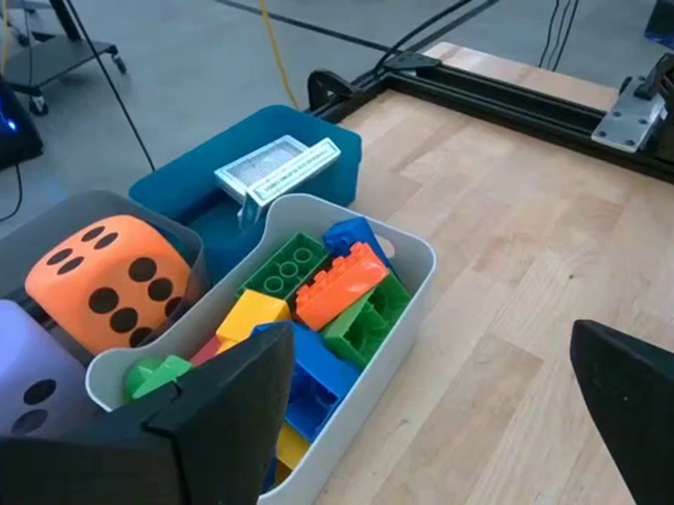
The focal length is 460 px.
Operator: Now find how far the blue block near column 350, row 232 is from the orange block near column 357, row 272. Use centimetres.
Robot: approx. 4.2cm
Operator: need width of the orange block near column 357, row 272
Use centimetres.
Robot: approx. 2.8cm
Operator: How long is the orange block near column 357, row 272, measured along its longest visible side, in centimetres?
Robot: approx. 6.4cm
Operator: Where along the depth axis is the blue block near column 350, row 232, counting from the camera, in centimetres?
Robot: approx. 32.4cm
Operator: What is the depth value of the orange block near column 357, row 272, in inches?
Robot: approx. 11.6in
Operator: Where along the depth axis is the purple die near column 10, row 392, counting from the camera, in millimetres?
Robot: approx. 246mm
